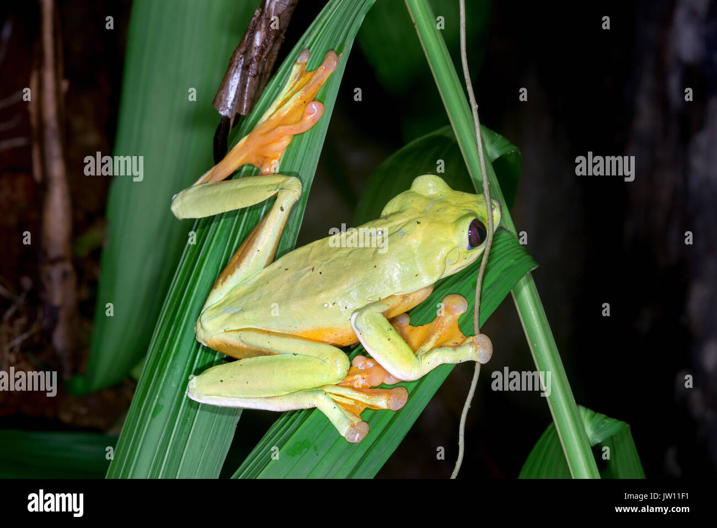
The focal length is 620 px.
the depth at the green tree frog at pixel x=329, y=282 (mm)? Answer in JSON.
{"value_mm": 123}
